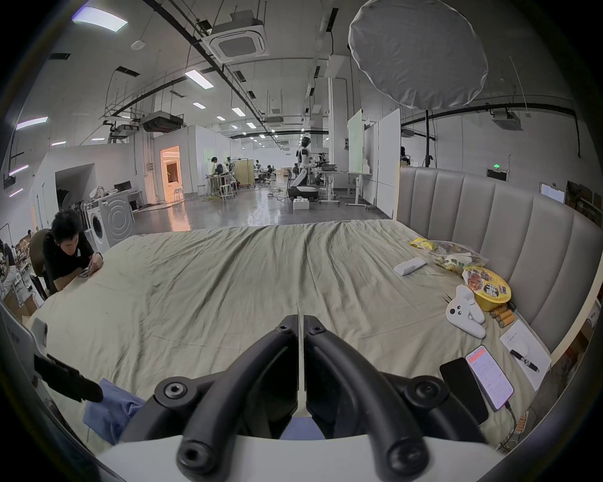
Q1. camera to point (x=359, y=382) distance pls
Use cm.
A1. around 4.9 cm

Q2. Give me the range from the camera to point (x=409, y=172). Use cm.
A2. around 82.8 cm

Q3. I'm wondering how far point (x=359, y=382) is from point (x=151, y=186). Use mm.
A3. around 8276 mm

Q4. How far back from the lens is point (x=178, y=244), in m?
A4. around 0.779 m

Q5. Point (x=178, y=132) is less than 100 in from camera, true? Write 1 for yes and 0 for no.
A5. 0

